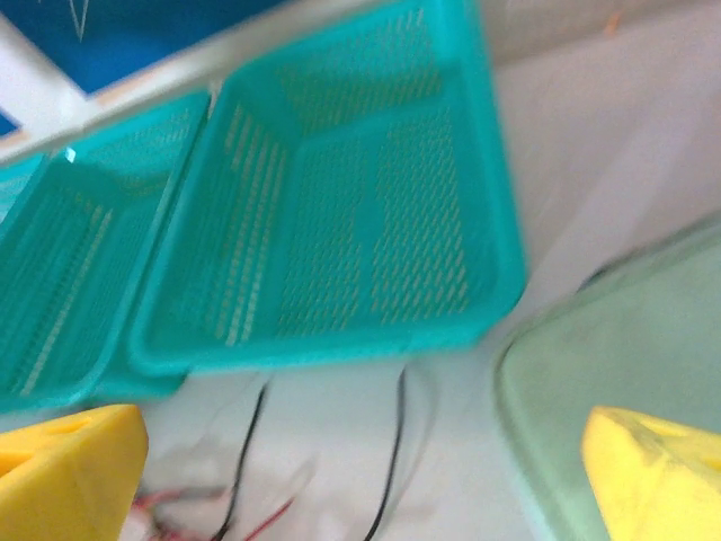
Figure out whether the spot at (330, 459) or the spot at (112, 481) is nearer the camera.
the spot at (112, 481)

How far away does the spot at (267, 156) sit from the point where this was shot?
approximately 48.1 cm

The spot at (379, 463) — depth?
approximately 29.8 cm

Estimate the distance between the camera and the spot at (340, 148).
approximately 49.2 cm

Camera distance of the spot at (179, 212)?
approximately 36.5 cm

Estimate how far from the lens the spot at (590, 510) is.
approximately 16.6 cm

